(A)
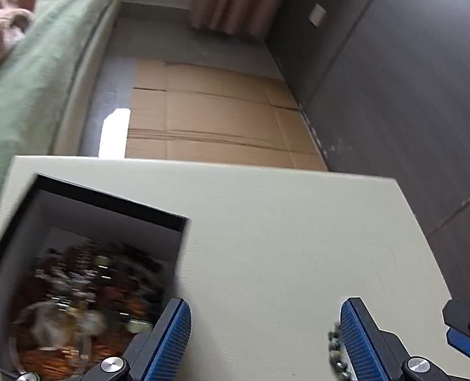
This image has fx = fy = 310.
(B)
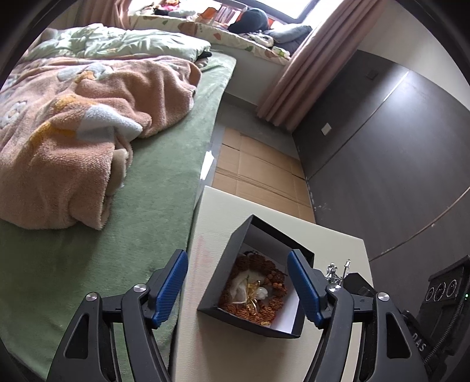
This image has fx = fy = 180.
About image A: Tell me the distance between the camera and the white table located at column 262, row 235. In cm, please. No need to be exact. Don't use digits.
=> Twenty-six centimetres.
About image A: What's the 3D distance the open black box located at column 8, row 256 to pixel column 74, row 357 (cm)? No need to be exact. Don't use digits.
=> Seven centimetres.
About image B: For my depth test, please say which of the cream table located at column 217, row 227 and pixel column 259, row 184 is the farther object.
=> Pixel column 259, row 184.
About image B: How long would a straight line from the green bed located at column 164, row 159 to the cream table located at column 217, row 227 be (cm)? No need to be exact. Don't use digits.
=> Fourteen centimetres.
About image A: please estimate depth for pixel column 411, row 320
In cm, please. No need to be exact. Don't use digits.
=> Twenty-four centimetres.
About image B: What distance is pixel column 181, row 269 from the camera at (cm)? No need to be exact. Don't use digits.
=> Ten centimetres.
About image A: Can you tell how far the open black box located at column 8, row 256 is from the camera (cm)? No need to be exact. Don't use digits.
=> Fourteen centimetres.
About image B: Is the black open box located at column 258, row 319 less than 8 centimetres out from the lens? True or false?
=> False.
